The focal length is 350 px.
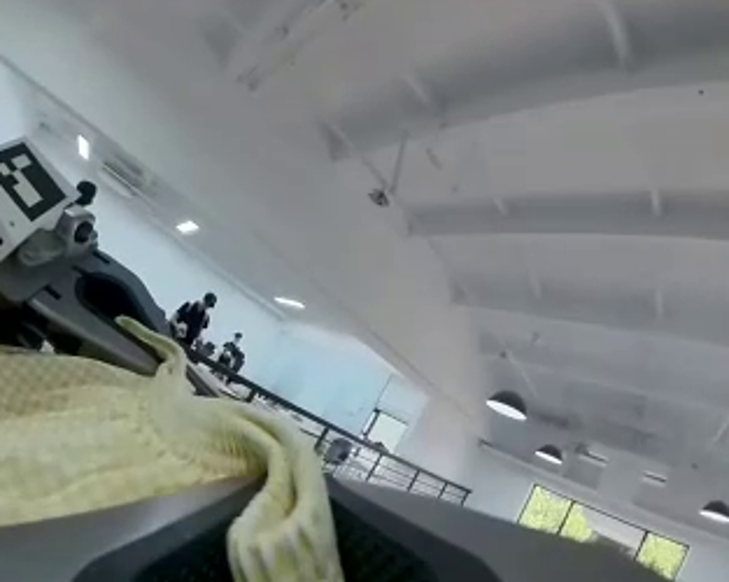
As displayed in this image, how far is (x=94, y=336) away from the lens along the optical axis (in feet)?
0.609

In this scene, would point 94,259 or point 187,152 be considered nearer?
point 94,259

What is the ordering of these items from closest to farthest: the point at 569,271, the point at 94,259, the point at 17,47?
the point at 94,259
the point at 17,47
the point at 569,271

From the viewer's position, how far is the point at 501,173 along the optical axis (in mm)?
3343

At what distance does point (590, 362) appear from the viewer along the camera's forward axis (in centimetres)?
482.8

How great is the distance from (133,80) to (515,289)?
5.205 metres

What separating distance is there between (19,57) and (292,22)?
253.4 centimetres

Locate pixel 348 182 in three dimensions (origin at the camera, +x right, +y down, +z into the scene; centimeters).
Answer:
(-17.8, -131.1, 417.1)

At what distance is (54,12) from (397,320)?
5.444 meters

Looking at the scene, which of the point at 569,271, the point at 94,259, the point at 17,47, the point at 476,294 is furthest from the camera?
the point at 476,294

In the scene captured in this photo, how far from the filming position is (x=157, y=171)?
299.6 cm

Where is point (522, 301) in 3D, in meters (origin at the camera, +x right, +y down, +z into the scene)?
(2.205, 0.135, 4.801)

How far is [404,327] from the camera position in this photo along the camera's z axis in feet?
17.269

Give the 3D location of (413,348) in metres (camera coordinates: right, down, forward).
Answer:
(0.774, 0.886, 5.485)

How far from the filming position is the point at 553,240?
368.6 centimetres

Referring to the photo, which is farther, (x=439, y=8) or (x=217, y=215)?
(x=217, y=215)

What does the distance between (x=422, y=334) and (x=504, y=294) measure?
4.444 feet

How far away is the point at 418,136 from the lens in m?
3.077

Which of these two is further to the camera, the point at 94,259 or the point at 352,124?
the point at 352,124

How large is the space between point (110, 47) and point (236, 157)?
1.668 meters

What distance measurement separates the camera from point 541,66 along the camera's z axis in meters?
2.170

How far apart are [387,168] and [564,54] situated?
2123 millimetres

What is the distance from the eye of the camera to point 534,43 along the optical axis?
6.687ft
